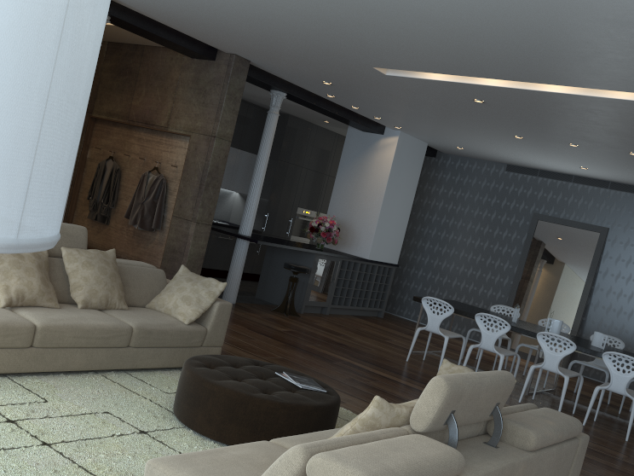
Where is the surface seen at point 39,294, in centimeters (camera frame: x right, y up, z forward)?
(-189, -39, 511)

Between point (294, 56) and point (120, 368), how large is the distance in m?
4.02

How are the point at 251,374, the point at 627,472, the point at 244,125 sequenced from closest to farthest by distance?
the point at 251,374
the point at 627,472
the point at 244,125

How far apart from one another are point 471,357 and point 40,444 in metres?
7.84

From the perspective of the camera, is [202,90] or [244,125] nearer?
[202,90]

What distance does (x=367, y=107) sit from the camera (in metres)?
10.3

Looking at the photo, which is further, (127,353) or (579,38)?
(127,353)

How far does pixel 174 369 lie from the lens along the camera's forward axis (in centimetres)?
585

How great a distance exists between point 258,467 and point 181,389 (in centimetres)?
164

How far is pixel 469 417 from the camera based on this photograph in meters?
3.44

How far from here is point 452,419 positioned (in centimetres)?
323

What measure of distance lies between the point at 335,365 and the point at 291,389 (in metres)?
2.94

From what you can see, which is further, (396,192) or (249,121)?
(249,121)

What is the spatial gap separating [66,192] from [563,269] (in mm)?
11621

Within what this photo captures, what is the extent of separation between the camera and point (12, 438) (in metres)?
3.73

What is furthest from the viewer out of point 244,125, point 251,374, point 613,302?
point 244,125

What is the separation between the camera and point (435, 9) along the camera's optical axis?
5177mm

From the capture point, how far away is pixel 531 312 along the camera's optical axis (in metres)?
12.0

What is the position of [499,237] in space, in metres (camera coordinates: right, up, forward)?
(3.03, 0.00, 12.58)

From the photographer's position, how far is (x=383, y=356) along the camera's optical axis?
8.96 m

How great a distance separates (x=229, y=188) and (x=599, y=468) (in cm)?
826

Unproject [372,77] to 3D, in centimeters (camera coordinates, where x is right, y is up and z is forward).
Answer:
(59, 170, 806)

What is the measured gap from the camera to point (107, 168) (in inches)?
389
